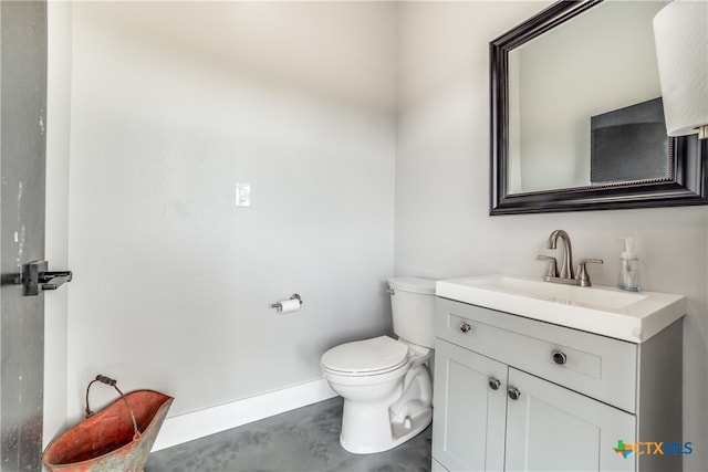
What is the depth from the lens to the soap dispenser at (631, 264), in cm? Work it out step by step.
Opposite edges: (629, 237), (629, 291)
Real size across the line of sight ≈ 18.2 cm
Apparent size = 291 - 237 = 54 px
Focal length ≈ 300 px
Depth = focal length × real size / apparent size = 300 × 18.2 / 54 = 101.1 cm
